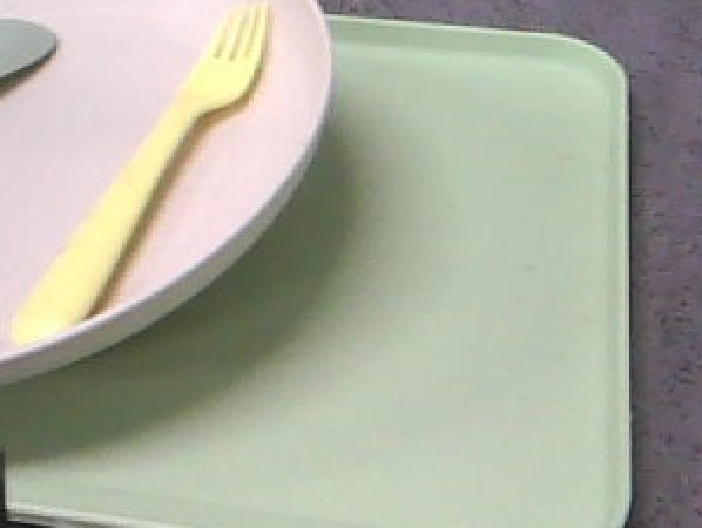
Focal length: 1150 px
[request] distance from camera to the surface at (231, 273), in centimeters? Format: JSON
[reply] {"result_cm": 39.5}
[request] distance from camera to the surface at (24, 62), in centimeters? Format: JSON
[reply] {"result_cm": 45.7}
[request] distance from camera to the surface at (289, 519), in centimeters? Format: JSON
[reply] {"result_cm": 32.4}
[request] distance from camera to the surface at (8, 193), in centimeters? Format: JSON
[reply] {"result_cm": 41.8}
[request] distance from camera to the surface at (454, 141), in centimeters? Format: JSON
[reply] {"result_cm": 44.8}
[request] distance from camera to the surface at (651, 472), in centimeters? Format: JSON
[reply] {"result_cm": 33.7}
